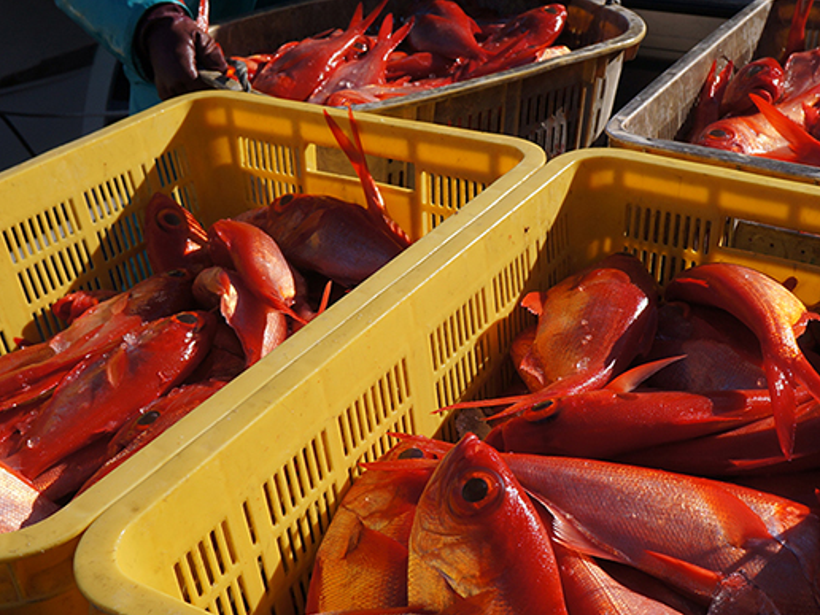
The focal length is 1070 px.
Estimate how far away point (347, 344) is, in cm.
77.2
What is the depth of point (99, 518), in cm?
64.0
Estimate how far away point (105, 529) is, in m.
0.633
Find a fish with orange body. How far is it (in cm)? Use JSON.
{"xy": [698, 534], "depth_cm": 76.4}
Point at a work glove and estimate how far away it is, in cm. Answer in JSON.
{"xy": [180, 53], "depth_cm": 120.5}
